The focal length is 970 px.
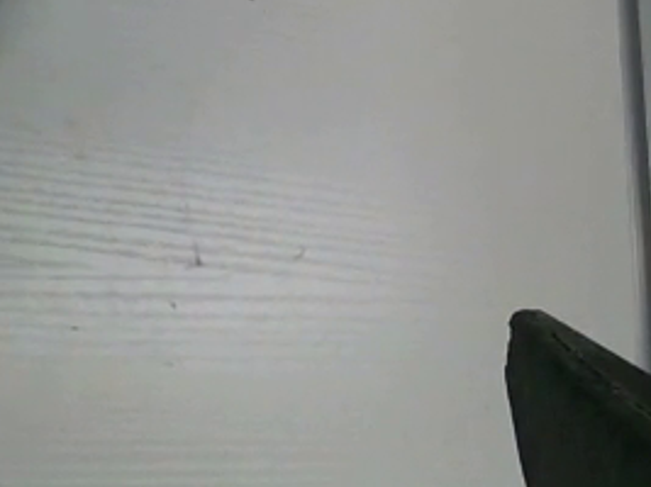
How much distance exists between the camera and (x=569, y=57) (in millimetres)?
405

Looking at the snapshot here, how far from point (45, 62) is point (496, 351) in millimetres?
197

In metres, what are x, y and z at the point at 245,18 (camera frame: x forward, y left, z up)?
(0.361, 0.031, 0.085)

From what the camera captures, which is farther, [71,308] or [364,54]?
[364,54]

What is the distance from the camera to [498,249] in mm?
378

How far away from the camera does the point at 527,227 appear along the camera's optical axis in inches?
15.12

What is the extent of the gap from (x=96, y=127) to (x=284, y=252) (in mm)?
80

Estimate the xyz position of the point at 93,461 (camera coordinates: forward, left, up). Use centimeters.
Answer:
(31.4, 7.6, -7.1)

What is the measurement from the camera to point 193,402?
329 mm

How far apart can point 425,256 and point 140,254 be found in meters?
0.108

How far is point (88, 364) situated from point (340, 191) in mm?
111

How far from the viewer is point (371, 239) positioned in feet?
1.185

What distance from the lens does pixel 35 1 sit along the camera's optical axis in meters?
0.335

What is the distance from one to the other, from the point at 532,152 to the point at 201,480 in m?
0.183

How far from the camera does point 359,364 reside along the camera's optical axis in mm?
351

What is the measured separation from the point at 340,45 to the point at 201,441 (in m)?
0.158

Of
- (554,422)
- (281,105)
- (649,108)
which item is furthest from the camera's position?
(649,108)

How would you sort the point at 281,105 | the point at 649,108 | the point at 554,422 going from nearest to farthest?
the point at 554,422 < the point at 281,105 < the point at 649,108

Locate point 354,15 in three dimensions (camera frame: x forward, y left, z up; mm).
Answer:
(376, -11, 89)

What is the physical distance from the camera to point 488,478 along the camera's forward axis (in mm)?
359

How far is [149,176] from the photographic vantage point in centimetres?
33.8

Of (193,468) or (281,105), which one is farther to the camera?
(281,105)
